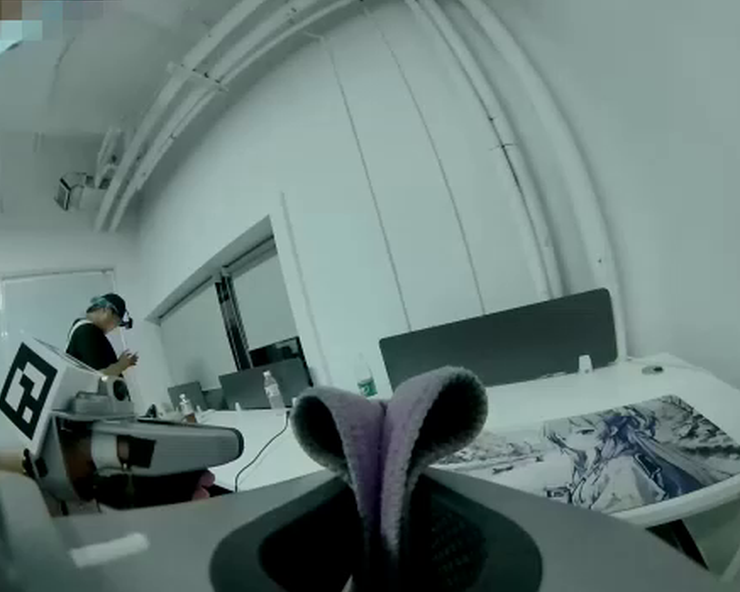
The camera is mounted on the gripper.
Give me the depth of the surface at (410, 208).
=> Approximately 102.1 centimetres.
Give me the depth of the surface at (344, 364).
=> Approximately 117.6 centimetres.
Give me the depth of the surface at (258, 410).
=> Approximately 133.8 centimetres.
Give me the depth of the surface at (601, 425).
=> Approximately 36.8 centimetres.
Give me the depth of the surface at (564, 215).
=> Approximately 76.6 centimetres.
Give me the depth of the surface at (154, 266).
=> Approximately 209.2 centimetres.
Checking: how far is the surface at (488, 198) from my camera right now?
=> Approximately 88.9 centimetres.
Can you estimate how far the surface at (344, 364) is from the surface at (410, 208)?
=> Approximately 75.1 centimetres.
